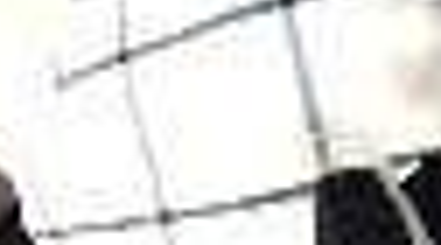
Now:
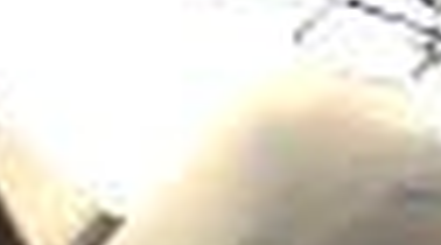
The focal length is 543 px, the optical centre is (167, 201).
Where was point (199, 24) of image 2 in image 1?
out of view
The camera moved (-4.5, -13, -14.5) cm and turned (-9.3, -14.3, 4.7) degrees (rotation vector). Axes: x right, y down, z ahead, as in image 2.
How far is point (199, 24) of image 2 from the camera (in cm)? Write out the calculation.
In image 1: out of view, so can't triangulate
Depth by eye ≈ 35.0 cm
